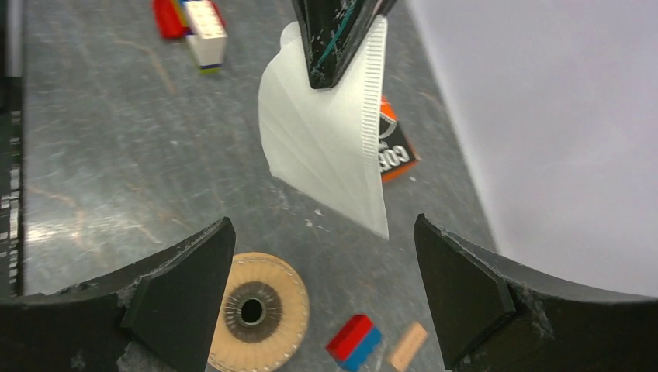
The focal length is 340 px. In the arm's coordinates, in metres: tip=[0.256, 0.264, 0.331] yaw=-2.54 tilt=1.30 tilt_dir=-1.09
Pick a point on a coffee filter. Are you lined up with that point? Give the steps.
Coffee filter: pixel (326, 148)
Spot straight below the gripper: (222, 288)
Offset right in the picture ≈ 0.004 m
Offset up in the picture ≈ 0.042 m
Picture right, in the arm's axes = (cos(yaw), sin(yaw)) = (cos(-2.54), sin(-2.54)) = (-0.824, -0.566)
Picture up, in the arm's axes = (-sin(yaw), cos(yaw)) = (0.566, -0.824)
Move = offset right · picture right + offset up · picture up = 0.004 · (-0.824, -0.566) + 0.042 · (0.566, -0.824) = (0.020, -0.037) m
Goal = tip + move = (0.256, 0.264) + (0.020, -0.037) = (0.276, 0.227) m
Length of the move = √(0.020² + (-0.037)²) = 0.042 m
Lined up (within 0.02 m)? 0.042 ≥ 0.02, so no
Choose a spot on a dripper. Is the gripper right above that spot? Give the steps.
Dripper: pixel (251, 311)
Spot straight below the gripper: (222, 288)
Offset right in the picture ≈ 0.022 m
Offset up in the picture ≈ -0.030 m
Picture right, in the arm's axes = (cos(yaw), sin(yaw)) = (cos(-2.54), sin(-2.54)) = (-0.824, -0.566)
Picture up, in the arm's axes = (-sin(yaw), cos(yaw)) = (0.566, -0.824)
Move = offset right · picture right + offset up · picture up = 0.022 · (-0.824, -0.566) + (-0.030) · (0.566, -0.824) = (-0.035, 0.012) m
Goal = tip + move = (0.256, 0.264) + (-0.035, 0.012) = (0.221, 0.276) m
Length of the move = √((-0.035)² + 0.012²) = 0.037 m
Lined up (within 0.02 m)? 0.037 ≥ 0.02, so no
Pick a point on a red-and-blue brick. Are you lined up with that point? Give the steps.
Red-and-blue brick: pixel (352, 341)
Spot straight below the gripper: (222, 288)
Offset right in the picture ≈ 0.168 m
Offset up in the picture ≈ -0.063 m
Picture right, in the arm's axes = (cos(yaw), sin(yaw)) = (cos(-2.54), sin(-2.54)) = (-0.824, -0.566)
Picture up, in the arm's axes = (-sin(yaw), cos(yaw)) = (0.566, -0.824)
Move = offset right · picture right + offset up · picture up = 0.168 · (-0.824, -0.566) + (-0.063) · (0.566, -0.824) = (-0.174, -0.043) m
Goal = tip + move = (0.256, 0.264) + (-0.174, -0.043) = (0.082, 0.221) m
Length of the move = √((-0.174)² + (-0.043)²) = 0.179 m
Lined up (within 0.02 m)? 0.179 ≥ 0.02, so no
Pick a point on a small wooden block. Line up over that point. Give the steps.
Small wooden block: pixel (407, 346)
Spot straight below the gripper: (222, 288)
Offset right in the picture ≈ 0.266 m
Offset up in the picture ≈ -0.071 m
Picture right, in the arm's axes = (cos(yaw), sin(yaw)) = (cos(-2.54), sin(-2.54)) = (-0.824, -0.566)
Picture up, in the arm's axes = (-sin(yaw), cos(yaw)) = (0.566, -0.824)
Move = offset right · picture right + offset up · picture up = 0.266 · (-0.824, -0.566) + (-0.071) · (0.566, -0.824) = (-0.259, -0.092) m
Goal = tip + move = (0.256, 0.264) + (-0.259, -0.092) = (-0.003, 0.172) m
Length of the move = √((-0.259)² + (-0.092)²) = 0.275 m
Lined up before moving (within 0.02 m)? 0.275 ≥ 0.02, so no
